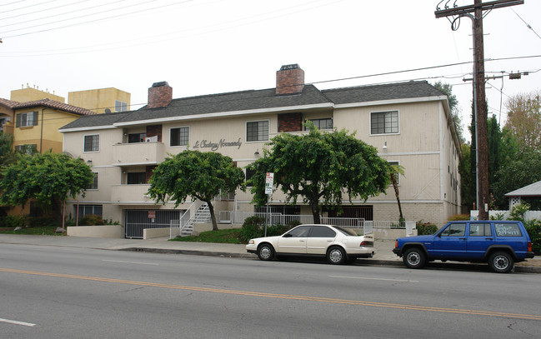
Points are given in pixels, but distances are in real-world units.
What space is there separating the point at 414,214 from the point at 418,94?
669 cm

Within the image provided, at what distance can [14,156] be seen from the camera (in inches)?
1337

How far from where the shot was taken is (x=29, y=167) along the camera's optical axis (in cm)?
2761

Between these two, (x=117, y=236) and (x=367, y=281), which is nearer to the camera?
(x=367, y=281)

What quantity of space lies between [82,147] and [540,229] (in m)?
31.2

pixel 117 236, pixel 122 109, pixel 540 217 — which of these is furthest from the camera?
pixel 122 109

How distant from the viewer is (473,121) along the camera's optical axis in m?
29.5

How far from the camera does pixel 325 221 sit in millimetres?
24203

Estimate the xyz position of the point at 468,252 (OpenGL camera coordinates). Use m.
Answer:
(6.20, -2.62, -13.78)

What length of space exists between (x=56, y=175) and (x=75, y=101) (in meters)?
22.6

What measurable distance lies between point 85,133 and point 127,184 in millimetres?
6761

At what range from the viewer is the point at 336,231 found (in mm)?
15422

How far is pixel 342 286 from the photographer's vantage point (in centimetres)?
984

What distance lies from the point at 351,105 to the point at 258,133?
20.9 feet

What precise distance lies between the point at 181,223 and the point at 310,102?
10.6 m

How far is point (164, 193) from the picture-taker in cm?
2250

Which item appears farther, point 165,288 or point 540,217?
point 540,217

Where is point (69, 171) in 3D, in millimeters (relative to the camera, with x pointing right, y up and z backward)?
(-12965, -108, -28344)

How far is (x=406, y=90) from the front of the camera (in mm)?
25172

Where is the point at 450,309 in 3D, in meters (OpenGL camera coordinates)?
(3.13, -2.43, -7.62)

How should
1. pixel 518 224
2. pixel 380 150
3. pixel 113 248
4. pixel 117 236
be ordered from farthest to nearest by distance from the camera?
pixel 117 236 → pixel 380 150 → pixel 113 248 → pixel 518 224

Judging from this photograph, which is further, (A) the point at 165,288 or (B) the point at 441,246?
(B) the point at 441,246

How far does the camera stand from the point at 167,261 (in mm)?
14820
